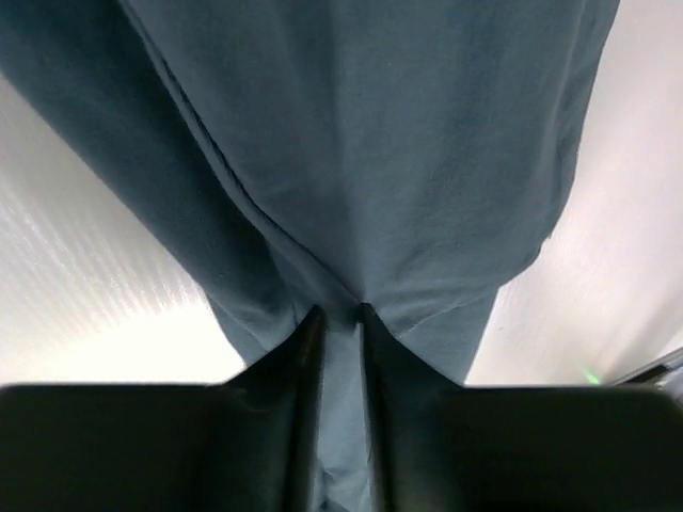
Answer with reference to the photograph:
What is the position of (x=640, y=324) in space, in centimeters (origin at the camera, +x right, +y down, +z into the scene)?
(28.8, 6.4, 39.7)

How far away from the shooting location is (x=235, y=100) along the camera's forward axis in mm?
92

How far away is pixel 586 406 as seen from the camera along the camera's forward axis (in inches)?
1.23

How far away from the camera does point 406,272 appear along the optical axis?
0.147 m

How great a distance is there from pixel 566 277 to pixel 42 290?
26.7 centimetres

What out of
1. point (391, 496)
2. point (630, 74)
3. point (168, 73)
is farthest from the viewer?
point (630, 74)

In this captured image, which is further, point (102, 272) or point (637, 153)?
point (637, 153)

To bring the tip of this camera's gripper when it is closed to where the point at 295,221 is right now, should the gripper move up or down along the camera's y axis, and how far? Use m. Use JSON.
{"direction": "up", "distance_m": 0.029}

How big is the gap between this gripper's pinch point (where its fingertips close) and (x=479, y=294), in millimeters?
65

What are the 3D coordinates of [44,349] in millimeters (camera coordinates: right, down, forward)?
(-95, 28, 128)

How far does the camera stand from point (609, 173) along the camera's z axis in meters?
0.201

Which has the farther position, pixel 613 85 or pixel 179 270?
pixel 613 85

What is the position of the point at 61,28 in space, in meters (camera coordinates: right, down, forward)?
(-0.052, -0.043, 0.075)

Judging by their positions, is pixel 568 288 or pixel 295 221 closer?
pixel 295 221

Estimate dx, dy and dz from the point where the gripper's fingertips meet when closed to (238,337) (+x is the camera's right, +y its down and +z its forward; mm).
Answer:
(-38, 11, 3)

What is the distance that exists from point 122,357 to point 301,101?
10.8 cm

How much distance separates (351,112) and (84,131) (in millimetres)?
62

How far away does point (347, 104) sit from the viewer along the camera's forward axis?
0.105 metres

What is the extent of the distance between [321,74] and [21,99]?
65 millimetres

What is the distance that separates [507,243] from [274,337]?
0.314 feet

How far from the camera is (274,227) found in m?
0.117

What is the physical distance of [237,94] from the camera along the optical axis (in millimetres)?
91

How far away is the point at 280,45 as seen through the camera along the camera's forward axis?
0.089 metres

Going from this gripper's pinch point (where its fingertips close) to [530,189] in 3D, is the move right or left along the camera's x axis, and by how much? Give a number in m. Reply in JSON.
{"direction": "right", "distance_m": 0.068}

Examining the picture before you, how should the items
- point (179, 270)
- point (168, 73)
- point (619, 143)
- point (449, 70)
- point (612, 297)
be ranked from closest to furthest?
1. point (168, 73)
2. point (449, 70)
3. point (179, 270)
4. point (619, 143)
5. point (612, 297)

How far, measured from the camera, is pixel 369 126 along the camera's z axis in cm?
11.1
